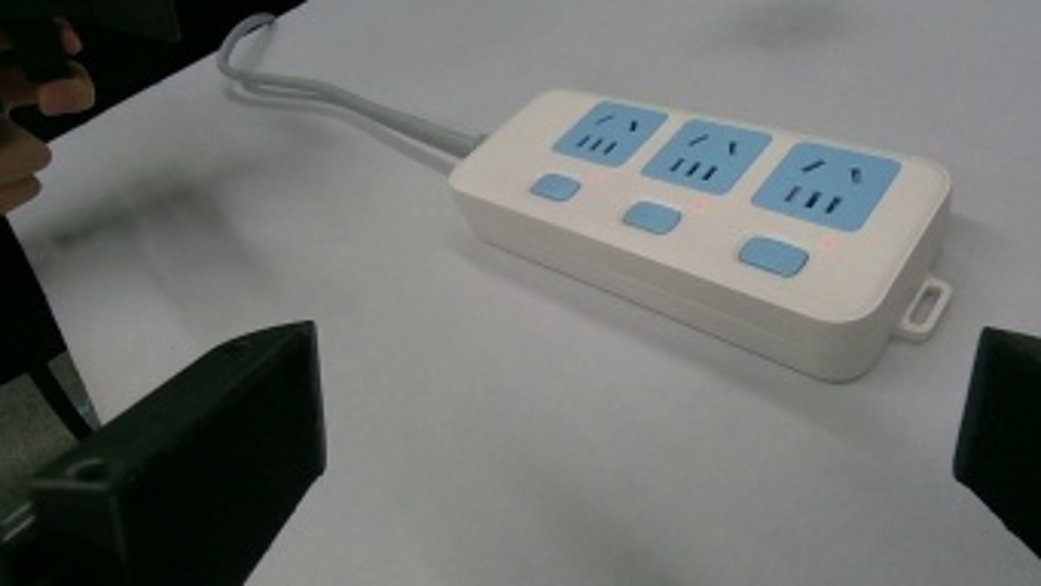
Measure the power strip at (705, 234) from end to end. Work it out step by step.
Real size ≈ 17.5 cm
Endpoints: (449, 182), (948, 284)
Size in the image = √((948 - 449)² + (284 - 182)²) = 509 px
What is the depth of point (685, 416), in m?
0.19
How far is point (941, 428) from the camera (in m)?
0.17
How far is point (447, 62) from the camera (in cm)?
40.5
